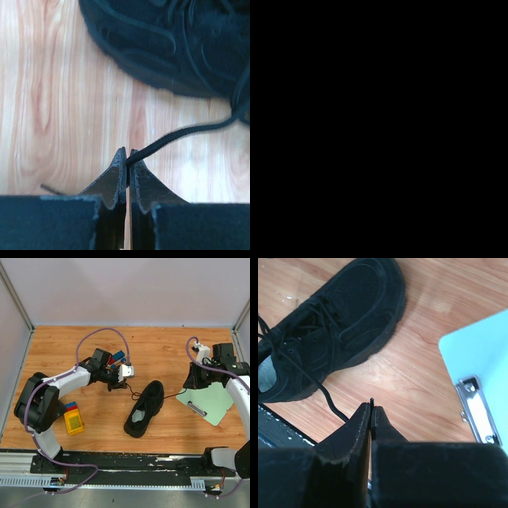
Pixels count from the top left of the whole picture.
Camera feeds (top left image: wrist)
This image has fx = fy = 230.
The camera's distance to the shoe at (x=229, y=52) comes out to 5 inches.
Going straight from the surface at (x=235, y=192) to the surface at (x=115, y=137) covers 5 inches.
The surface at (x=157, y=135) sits 8 inches from the camera.
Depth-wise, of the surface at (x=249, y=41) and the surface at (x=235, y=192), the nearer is the surface at (x=249, y=41).
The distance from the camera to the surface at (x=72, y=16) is 9 inches.
